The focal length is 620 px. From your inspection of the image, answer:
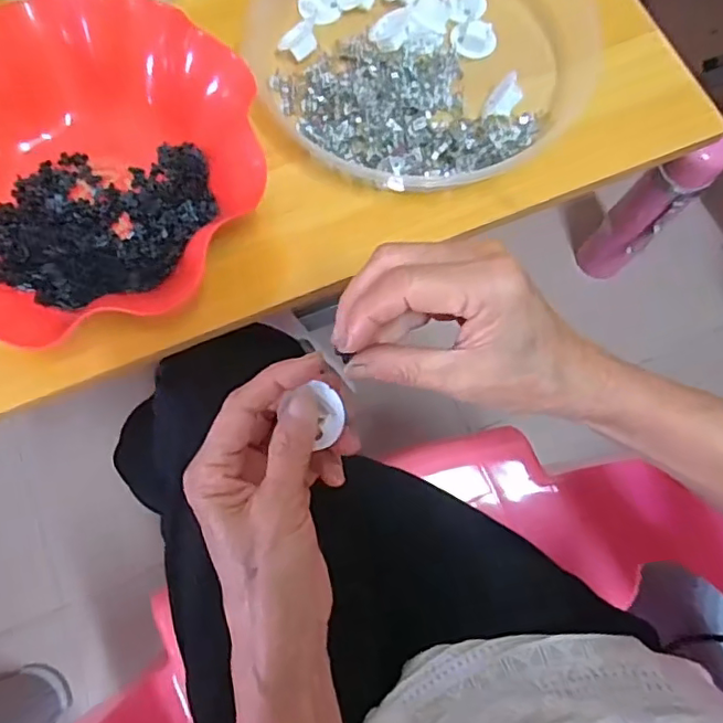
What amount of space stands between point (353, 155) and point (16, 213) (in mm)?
227

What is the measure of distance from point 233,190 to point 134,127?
99 mm

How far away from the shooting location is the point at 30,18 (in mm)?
371

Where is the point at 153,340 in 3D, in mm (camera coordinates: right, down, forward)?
(-140, -14, 403)

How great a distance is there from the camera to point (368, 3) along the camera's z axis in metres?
0.454

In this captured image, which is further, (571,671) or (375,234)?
(375,234)

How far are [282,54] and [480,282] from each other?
0.289 metres

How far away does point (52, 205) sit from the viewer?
0.394m

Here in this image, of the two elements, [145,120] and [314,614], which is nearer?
[314,614]

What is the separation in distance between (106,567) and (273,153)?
2.068 feet

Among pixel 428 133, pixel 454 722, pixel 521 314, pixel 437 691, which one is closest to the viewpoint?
pixel 521 314

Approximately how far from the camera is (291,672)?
26.6cm

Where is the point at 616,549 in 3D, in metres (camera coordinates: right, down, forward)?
(0.207, 0.154, 0.525)

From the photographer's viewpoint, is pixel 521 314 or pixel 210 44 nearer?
pixel 521 314

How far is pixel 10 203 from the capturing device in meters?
0.392

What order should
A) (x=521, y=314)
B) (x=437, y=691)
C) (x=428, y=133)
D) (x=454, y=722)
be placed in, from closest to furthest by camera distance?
(x=521, y=314) → (x=454, y=722) → (x=437, y=691) → (x=428, y=133)

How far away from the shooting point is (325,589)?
28.9cm

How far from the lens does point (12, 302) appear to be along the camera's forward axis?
348 mm

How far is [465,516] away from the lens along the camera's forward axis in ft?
1.688

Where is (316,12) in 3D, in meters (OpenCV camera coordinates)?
(-0.035, -0.261, 0.458)

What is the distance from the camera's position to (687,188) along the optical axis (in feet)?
2.446

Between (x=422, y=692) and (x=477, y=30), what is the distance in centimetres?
44.8

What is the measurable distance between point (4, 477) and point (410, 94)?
0.739 m
